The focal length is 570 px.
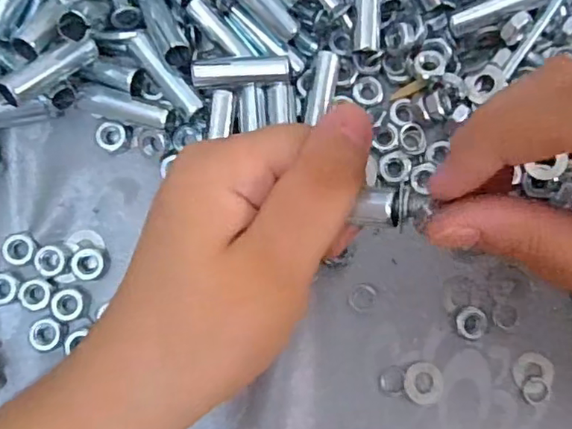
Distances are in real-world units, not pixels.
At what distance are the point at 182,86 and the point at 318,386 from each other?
132mm

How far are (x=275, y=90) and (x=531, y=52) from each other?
0.363ft

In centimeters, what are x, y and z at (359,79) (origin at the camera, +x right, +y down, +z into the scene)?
(3.2, -5.8, 24.5)

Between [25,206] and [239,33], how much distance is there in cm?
11.4

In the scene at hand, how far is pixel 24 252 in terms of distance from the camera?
0.240 m

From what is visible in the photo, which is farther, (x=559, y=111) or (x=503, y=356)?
(x=503, y=356)

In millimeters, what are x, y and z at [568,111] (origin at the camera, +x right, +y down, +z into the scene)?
(65, -24, 129)

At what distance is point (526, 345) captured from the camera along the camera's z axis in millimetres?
233

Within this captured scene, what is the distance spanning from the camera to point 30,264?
238mm

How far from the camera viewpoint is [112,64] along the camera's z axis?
0.241m

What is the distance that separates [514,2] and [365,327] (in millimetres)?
146

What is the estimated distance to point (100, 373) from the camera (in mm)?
164

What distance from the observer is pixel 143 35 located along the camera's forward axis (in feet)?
0.759

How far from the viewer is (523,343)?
0.765 feet

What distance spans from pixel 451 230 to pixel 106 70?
0.534 ft

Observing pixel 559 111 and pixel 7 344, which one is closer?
pixel 559 111

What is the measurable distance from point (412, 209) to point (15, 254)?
0.166 m

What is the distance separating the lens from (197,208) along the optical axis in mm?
163

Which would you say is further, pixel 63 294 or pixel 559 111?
pixel 63 294

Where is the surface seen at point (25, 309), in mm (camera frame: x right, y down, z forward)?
(-105, 38, 237)

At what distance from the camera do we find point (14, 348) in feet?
0.777
